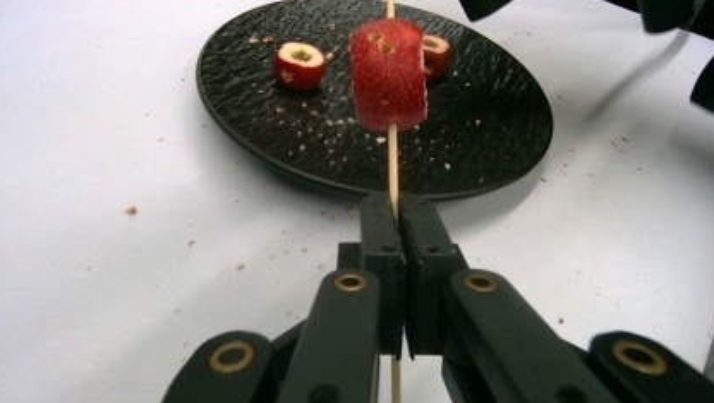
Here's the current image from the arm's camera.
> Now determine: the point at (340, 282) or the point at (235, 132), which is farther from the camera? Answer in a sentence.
Between the point at (340, 282) and the point at (235, 132), the one lying at greater depth is the point at (235, 132).
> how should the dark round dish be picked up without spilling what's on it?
keep it level and lift slowly
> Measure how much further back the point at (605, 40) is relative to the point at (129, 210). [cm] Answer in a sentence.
The point at (605, 40) is farther from the camera than the point at (129, 210) by 20.4 centimeters.
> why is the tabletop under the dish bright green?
it isn't green, the tabletop is white.
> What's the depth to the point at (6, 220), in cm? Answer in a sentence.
The range from the camera to the point at (6, 220) is 15.1 centimeters.
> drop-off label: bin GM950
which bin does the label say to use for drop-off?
the label says bin GM950.
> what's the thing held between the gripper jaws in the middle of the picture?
it's a thin wooden skewer.
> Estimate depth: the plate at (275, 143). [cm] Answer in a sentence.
By my estimate, the plate at (275, 143) is 17.4 centimeters from the camera.
